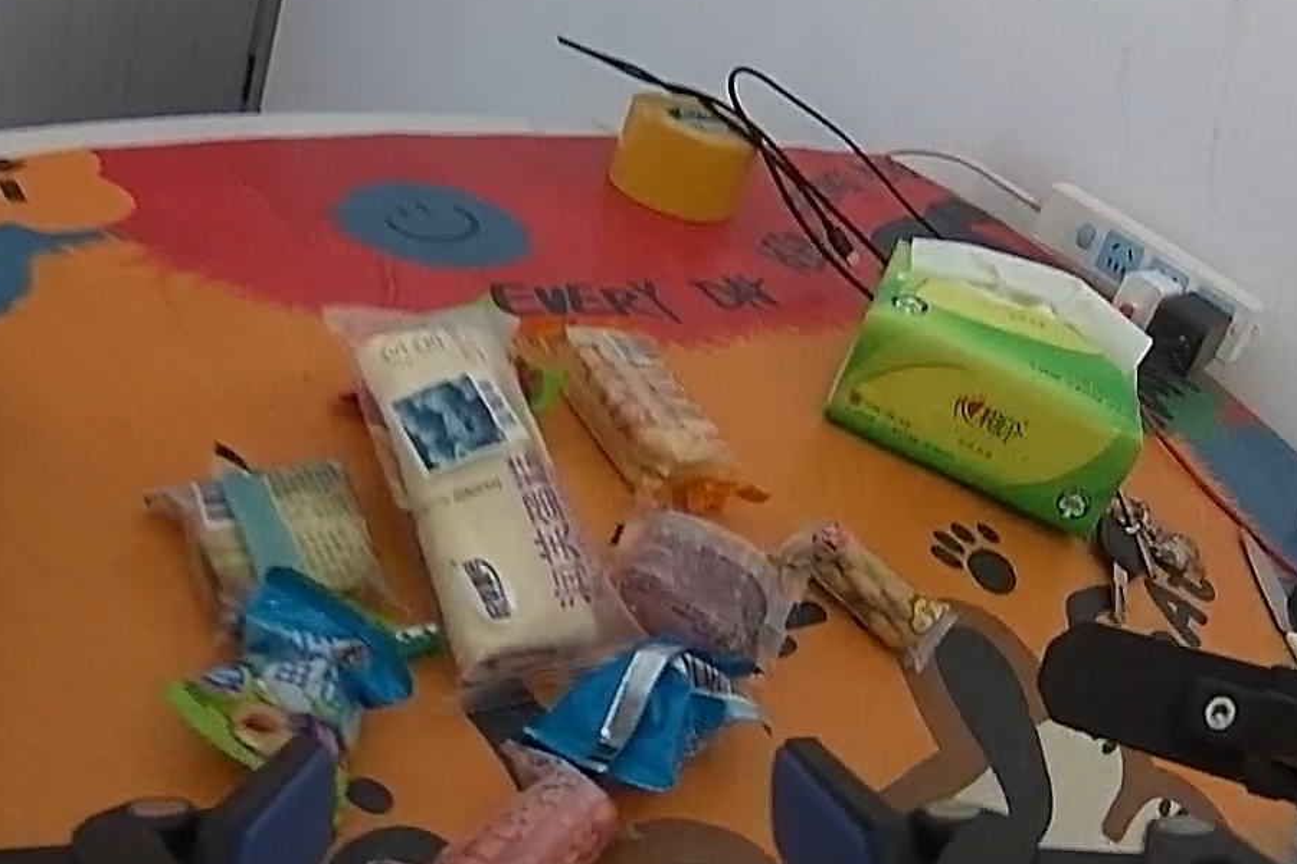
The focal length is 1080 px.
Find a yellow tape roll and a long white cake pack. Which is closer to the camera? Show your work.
Yellow tape roll: at (681, 169), depth ≈ 58.2 cm
Long white cake pack: at (484, 493), depth ≈ 29.6 cm
Compare the depths: 29.6 < 58.2
Closer: long white cake pack
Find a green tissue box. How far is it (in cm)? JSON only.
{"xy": [995, 392], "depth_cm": 41.6}
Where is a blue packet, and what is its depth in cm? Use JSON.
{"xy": [642, 716], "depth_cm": 26.6}
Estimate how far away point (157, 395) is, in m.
0.348
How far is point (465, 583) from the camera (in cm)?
28.3
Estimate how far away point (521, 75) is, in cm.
133.7
